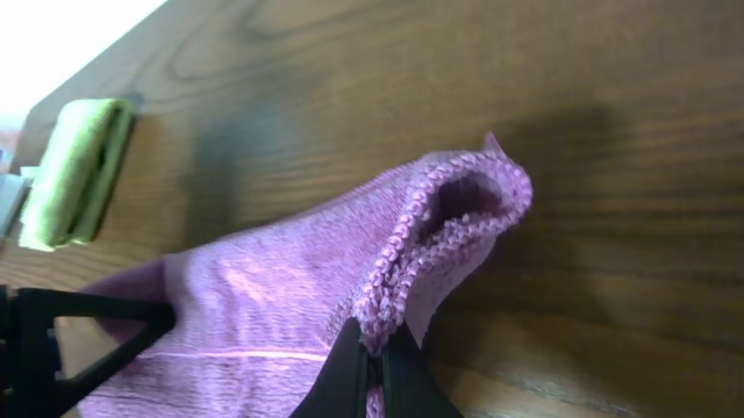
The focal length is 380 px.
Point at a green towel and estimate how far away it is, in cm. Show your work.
Position in the image: (81, 160)
Endpoints: (50, 250), (102, 100)
Span in pixels = √((102 - 50)² + (250 - 100)²) = 159 px
Actual span ≈ 14.9 cm
Depth = focal length × actual span / span in pixels = 380 × 14.9 / 159 = 35.6 cm
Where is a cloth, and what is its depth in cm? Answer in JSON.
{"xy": [257, 288], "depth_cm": 19.1}
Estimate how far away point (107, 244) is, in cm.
34.3
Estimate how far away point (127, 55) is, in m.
0.443
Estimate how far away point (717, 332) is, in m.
0.095
